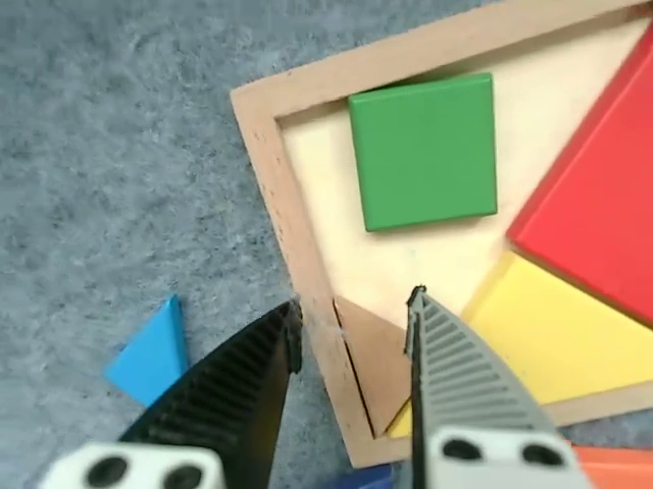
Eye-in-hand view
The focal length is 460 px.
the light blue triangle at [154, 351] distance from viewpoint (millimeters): 140
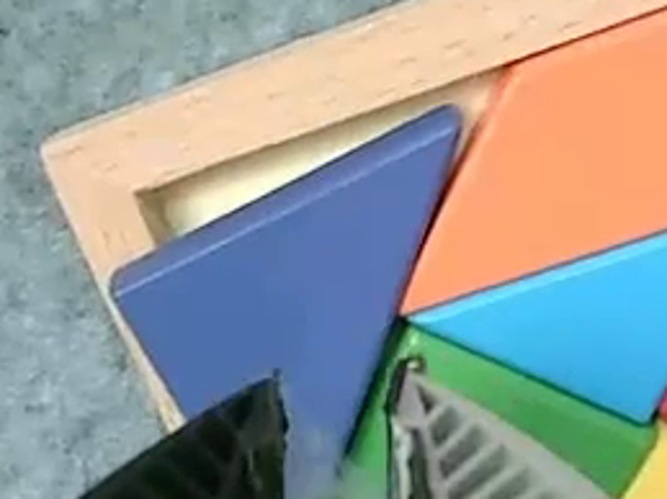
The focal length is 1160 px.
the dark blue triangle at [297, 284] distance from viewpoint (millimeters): 145
